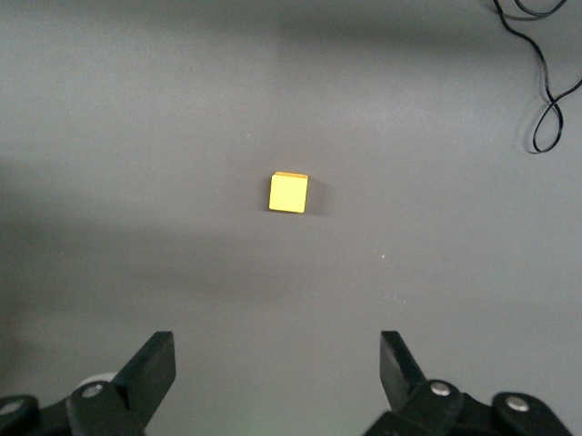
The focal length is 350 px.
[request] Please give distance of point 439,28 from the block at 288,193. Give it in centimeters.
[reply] 31.7 cm.
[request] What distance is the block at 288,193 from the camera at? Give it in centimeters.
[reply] 50.3 cm.
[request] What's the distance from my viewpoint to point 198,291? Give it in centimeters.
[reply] 59.1 cm.
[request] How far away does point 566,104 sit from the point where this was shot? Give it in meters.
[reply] 0.509 m.
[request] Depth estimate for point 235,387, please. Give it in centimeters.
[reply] 62.6 cm.
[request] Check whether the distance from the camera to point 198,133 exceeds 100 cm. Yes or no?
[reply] No.
